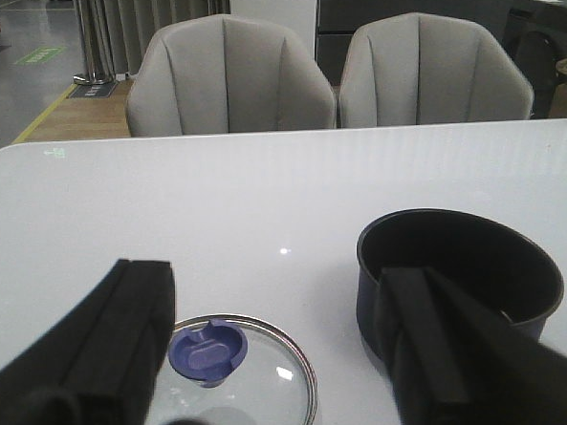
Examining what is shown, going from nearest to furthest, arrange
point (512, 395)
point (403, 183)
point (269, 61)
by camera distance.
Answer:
point (512, 395) → point (403, 183) → point (269, 61)

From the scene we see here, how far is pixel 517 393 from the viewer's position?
7.1cm

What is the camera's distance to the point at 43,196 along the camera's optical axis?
68.8 cm

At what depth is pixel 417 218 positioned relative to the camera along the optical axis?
490mm

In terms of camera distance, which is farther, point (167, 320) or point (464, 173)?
point (464, 173)

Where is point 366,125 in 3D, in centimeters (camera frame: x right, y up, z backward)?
(20.9, 21.9, -117.1)

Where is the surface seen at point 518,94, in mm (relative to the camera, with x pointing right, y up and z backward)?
(566, 286, -1131)

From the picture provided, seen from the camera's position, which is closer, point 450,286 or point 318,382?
point 450,286

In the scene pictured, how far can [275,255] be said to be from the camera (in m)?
0.57

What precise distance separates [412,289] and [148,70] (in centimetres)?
105.0

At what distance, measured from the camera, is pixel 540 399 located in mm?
66

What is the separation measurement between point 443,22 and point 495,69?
18.0 centimetres

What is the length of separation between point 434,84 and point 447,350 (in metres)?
1.23

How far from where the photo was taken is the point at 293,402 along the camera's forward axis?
0.40 metres

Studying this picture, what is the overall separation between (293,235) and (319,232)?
3.6 cm

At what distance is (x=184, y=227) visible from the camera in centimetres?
62.3

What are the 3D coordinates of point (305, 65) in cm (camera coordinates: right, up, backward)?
(5.3, 35.1, -110.4)

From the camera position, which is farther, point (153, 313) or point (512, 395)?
point (153, 313)

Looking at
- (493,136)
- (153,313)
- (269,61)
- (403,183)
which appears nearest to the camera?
(153,313)

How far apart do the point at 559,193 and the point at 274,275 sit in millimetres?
472

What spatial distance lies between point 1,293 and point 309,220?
37.1 centimetres

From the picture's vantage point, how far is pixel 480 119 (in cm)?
119.3

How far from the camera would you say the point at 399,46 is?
1182 millimetres
